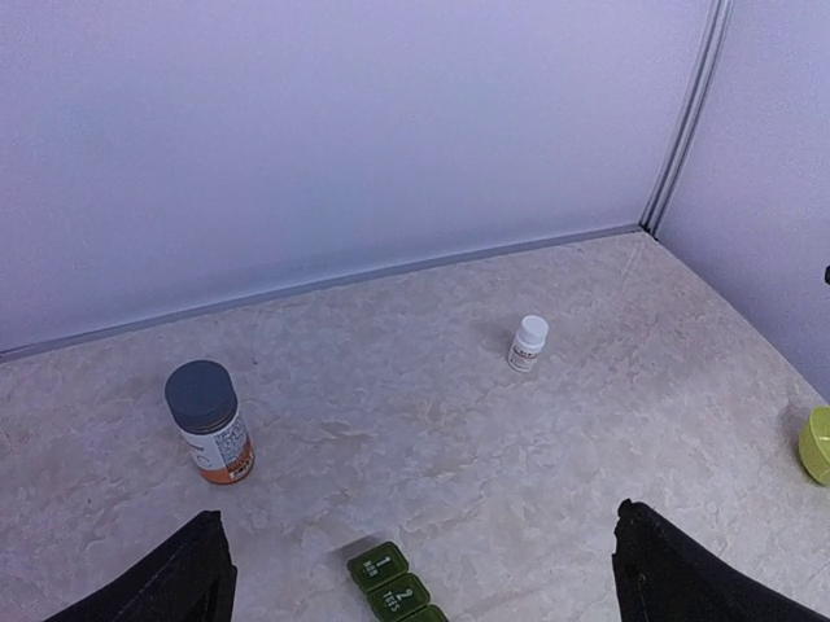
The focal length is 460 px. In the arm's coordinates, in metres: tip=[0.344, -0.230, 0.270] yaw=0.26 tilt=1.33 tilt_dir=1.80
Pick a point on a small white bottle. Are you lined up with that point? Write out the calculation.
Small white bottle: at (528, 342)
Going straight down, the gripper lands: below the picture
Error right in the picture ≈ 0.140 m
Error up in the picture ≈ 0.297 m
Picture right, in the arm's axes = (cos(yaw), sin(yaw)) = (cos(0.26), sin(0.26)) = (0.966, 0.257)
Picture up, in the arm's axes = (-sin(yaw), cos(yaw)) = (-0.257, 0.966)
Move = error right * picture right + error up * picture up = 0.140 * (0.966, 0.257) + 0.297 * (-0.257, 0.966) = (0.059, 0.323) m
New position = tip + move = (0.344, -0.230) + (0.059, 0.323) = (0.403, 0.093) m
Distance to move = sqrt(0.059^2 + 0.323^2) = 0.328 m
Lined up (within 0.02 m)? 0.328 >= 0.02, so no
